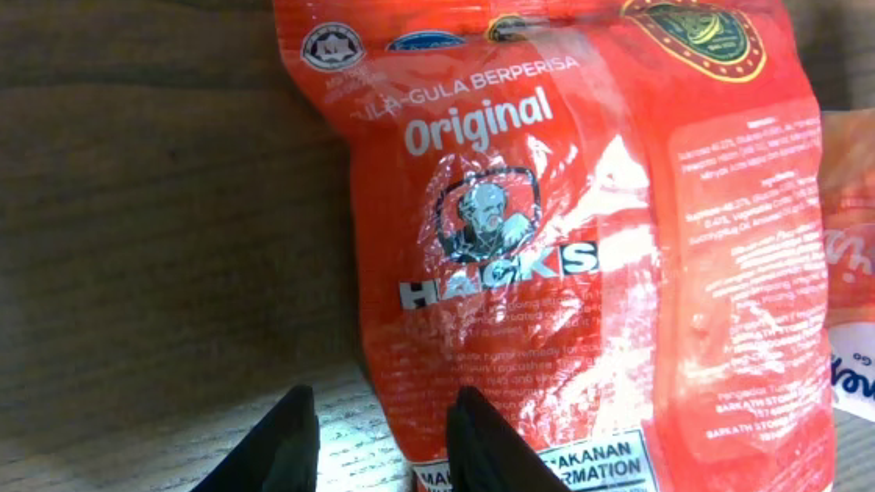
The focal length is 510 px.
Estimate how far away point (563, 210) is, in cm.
8.5
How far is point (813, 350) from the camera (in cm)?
9.9
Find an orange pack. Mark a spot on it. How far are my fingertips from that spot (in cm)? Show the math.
Where the fingertips would meet: at (373, 414), depth ≈ 9.5 cm
Orange pack: at (571, 108), depth ≈ 8.4 cm
Ahead = object depth - fingertip depth = 8.4 - 9.5 = -1.1 cm
Right of the fingertips ≈ 3.3 cm
Down from the fingertips ≈ -5.5 cm
Straight-line distance = √(ahead² + right² + down²) = √((-1.1)² + 3.3² + (-5.5)²) = 6.5 cm
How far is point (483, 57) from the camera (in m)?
0.09
